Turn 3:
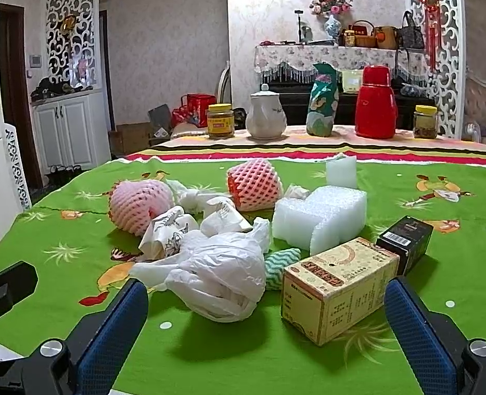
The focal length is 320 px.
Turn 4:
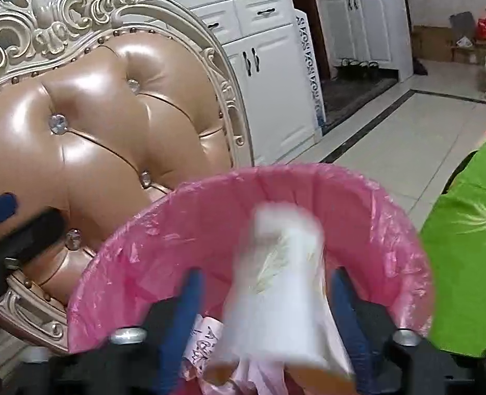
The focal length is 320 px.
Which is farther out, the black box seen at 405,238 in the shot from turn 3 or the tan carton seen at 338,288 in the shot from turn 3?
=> The black box.
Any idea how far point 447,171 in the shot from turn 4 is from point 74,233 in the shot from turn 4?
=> 170.4 cm.
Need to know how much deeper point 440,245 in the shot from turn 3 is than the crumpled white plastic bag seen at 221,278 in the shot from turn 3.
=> 10.8 cm.
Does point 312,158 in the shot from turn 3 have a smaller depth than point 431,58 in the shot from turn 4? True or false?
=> True.
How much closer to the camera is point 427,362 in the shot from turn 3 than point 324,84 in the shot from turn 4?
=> 295.9 cm.
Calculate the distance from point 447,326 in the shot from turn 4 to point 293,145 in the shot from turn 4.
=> 181.4 cm.
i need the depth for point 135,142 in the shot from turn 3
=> 424.1 cm.
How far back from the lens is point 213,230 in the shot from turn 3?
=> 34.0 cm.
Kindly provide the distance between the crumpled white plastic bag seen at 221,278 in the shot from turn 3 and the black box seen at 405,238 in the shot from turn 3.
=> 19.3 cm.
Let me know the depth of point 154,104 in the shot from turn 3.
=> 412.1 cm.
